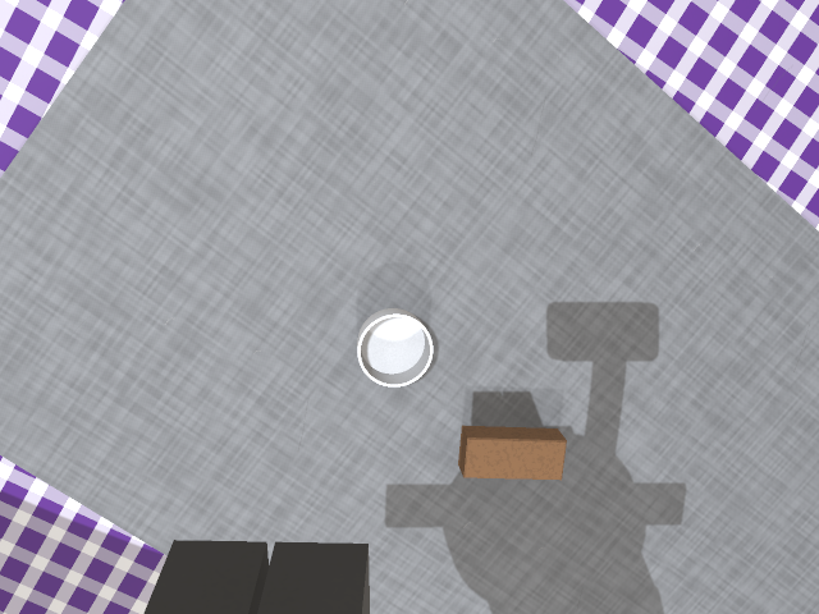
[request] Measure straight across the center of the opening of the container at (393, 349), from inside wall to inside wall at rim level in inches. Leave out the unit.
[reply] 1.3
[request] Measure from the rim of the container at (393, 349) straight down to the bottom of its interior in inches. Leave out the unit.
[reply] 0.6
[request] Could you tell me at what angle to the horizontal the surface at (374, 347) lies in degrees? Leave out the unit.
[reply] 0
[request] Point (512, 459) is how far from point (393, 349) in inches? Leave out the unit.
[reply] 3.2
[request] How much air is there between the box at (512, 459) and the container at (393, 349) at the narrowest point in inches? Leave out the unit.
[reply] 1.6
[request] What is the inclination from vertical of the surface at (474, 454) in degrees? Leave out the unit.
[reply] 88
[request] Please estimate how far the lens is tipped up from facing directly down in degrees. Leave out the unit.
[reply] 15
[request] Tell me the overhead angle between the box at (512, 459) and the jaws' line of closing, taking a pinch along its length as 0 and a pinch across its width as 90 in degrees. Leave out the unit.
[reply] 4
